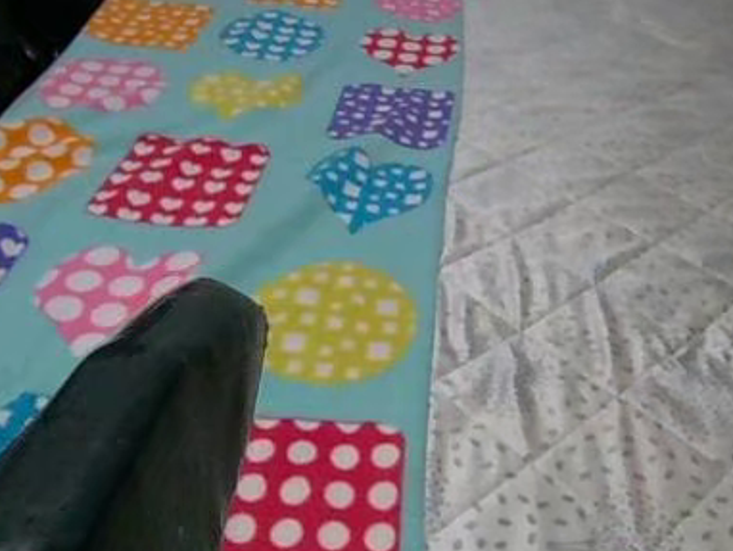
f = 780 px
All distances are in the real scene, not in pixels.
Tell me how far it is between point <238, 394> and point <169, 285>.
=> 57.9 cm
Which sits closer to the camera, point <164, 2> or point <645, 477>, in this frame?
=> point <645, 477>
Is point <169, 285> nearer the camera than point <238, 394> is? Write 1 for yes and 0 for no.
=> 0
